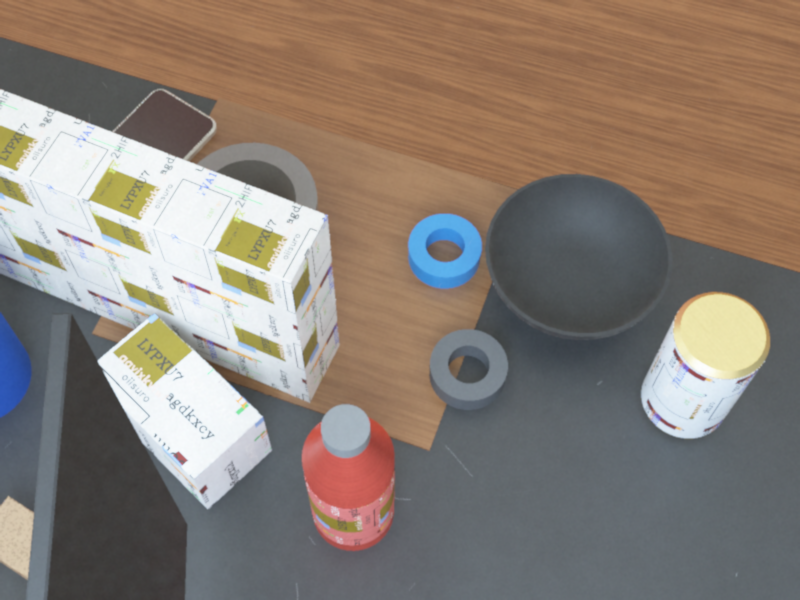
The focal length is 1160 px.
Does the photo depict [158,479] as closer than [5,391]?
Yes

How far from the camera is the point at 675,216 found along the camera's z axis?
6.109 ft

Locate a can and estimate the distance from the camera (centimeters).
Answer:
[704, 364], 77.9 centimeters

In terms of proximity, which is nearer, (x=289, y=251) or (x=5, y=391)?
(x=289, y=251)

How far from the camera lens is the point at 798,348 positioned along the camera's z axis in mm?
919

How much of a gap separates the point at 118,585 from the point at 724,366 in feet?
1.400

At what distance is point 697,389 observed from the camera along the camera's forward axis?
2.632ft

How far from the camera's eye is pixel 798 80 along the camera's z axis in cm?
198.8

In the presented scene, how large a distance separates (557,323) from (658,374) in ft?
0.343

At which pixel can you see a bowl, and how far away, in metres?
(578, 256), 0.949 metres

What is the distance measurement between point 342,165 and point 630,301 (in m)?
0.270

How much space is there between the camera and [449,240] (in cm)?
96.0

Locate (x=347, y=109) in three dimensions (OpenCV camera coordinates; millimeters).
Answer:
(-89, -321, 1953)

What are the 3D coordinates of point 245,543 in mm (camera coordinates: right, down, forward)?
(-113, 177, 844)

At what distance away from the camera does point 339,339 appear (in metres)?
0.918

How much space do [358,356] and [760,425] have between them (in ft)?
1.032

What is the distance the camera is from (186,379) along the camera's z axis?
82.4cm

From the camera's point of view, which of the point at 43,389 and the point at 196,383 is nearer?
the point at 196,383

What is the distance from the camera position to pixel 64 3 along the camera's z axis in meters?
2.054
